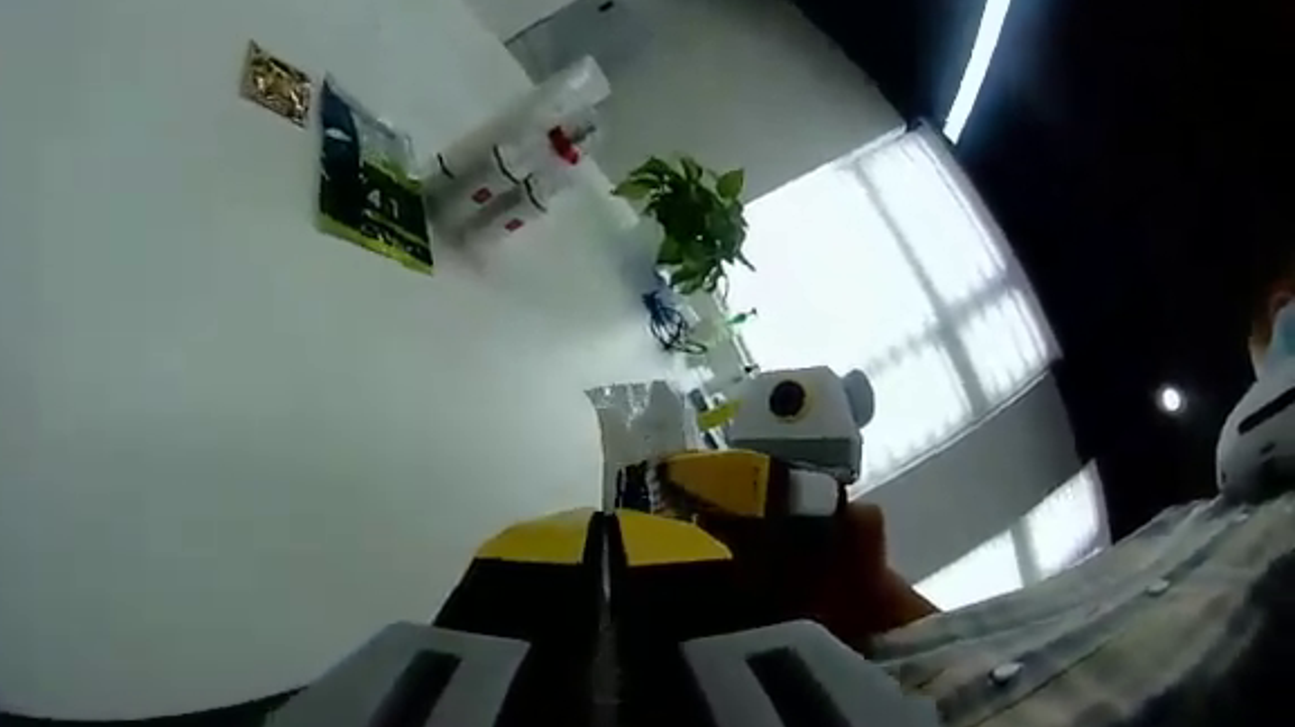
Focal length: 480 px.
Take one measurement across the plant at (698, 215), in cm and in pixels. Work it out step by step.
True size: about 32.6 cm
Edges: (665, 160), (728, 263)
Size in the image = sqrt((728 - 665)^2 + (263 - 160)^2) = 121 px
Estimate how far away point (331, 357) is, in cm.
21.7
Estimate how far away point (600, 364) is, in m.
0.621
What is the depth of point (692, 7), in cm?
299.7
